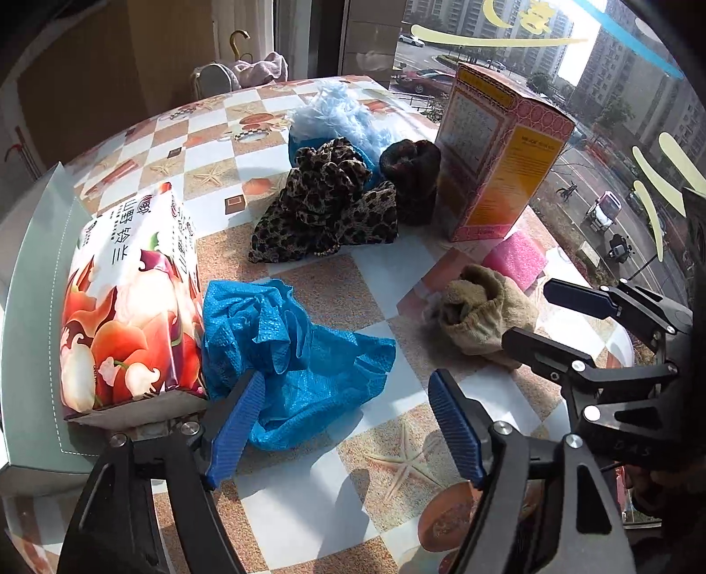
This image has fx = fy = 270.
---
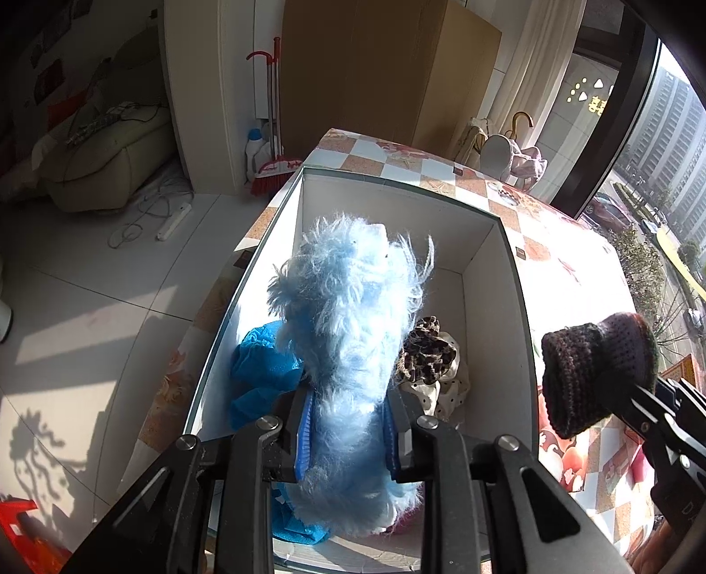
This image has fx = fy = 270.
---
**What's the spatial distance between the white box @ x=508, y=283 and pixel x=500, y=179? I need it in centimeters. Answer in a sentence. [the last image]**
Going straight from the white box @ x=508, y=283 to pixel x=500, y=179 covers 79.2 centimetres.

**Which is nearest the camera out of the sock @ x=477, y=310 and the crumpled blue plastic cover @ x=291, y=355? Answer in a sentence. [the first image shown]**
Of the sock @ x=477, y=310 and the crumpled blue plastic cover @ x=291, y=355, the camera is closer to the crumpled blue plastic cover.

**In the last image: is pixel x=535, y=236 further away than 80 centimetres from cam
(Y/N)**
N.

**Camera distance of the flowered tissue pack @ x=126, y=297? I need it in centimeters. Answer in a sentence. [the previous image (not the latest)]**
The flowered tissue pack @ x=126, y=297 has a depth from the camera of 10.6 centimetres.

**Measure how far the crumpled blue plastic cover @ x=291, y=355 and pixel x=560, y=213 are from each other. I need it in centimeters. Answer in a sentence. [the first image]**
The actual distance between the crumpled blue plastic cover @ x=291, y=355 and pixel x=560, y=213 is close to 326.8 centimetres.

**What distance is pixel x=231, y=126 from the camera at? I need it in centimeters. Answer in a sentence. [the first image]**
Relative to the camera, pixel x=231, y=126 sits at a depth of 32.8 centimetres.

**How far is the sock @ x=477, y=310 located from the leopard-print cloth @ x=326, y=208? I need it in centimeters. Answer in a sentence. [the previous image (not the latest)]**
The distance of the sock @ x=477, y=310 from the leopard-print cloth @ x=326, y=208 is about 12.0 centimetres.

